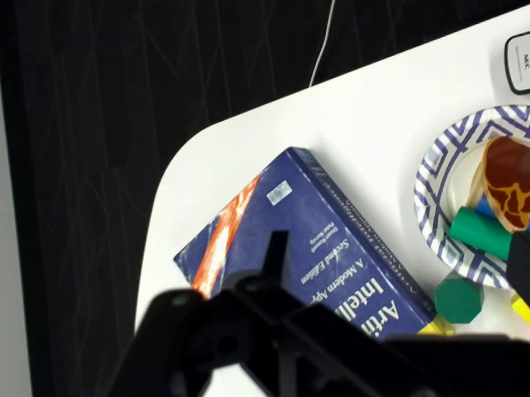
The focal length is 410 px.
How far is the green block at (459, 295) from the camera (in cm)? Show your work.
Actual size ≈ 4.1 cm
Endpoints: (447, 322), (467, 279)
Apparent size = √((467 − 447)² + (322 − 279)²) = 47 px
Depth = focal length × actual size / apparent size = 410 × 4.1 / 47 = 35.8 cm
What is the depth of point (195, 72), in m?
1.542
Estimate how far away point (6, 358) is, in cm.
186.5
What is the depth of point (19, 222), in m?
1.977
